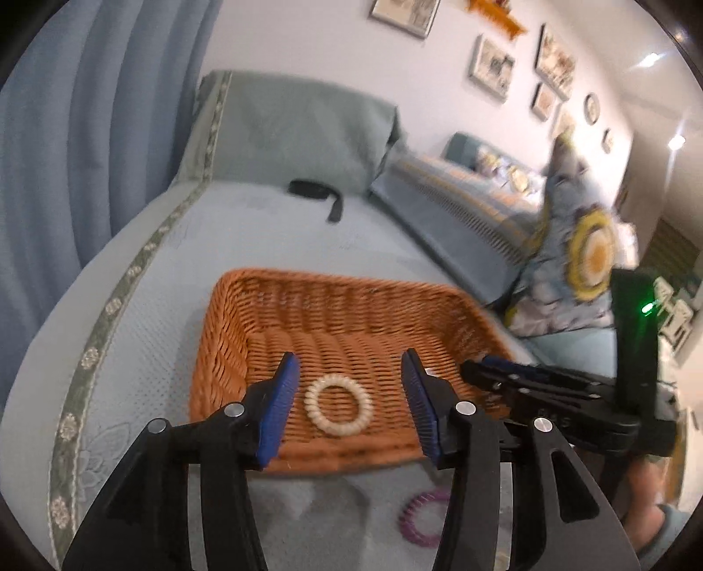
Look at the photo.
Distance (point (552,240), point (382,222)) (cm) ... 50.0
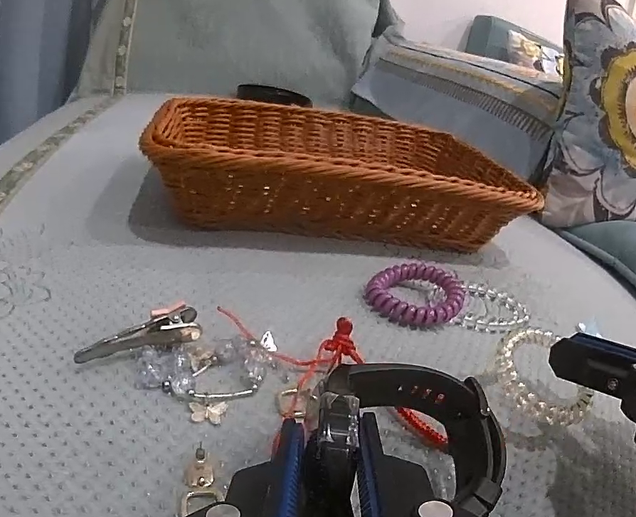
Distance (point (189,39), point (41,207)) (cm) ... 90.9
